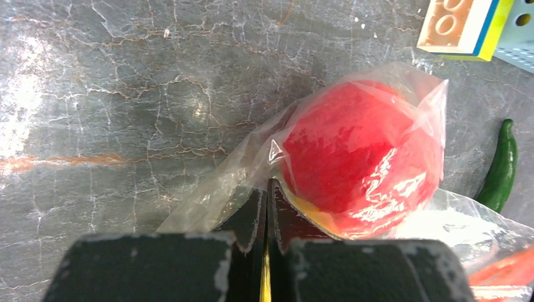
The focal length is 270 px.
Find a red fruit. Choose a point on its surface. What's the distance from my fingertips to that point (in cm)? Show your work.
Where the fingertips would meet: pixel (267, 186), depth ≈ 14.9 cm
Red fruit: pixel (362, 168), depth ≈ 10.9 cm
Ahead = object depth - fingertip depth = 10.9 - 14.9 = -4.0 cm
Right of the fingertips ≈ 3.8 cm
Down from the fingertips ≈ -1.2 cm
Straight-line distance = sqrt(ahead^2 + right^2 + down^2) = sqrt((-4.0)^2 + 3.8^2 + (-1.2)^2) = 5.6 cm
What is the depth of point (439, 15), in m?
0.194
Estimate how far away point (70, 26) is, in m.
0.106
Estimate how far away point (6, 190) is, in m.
0.113
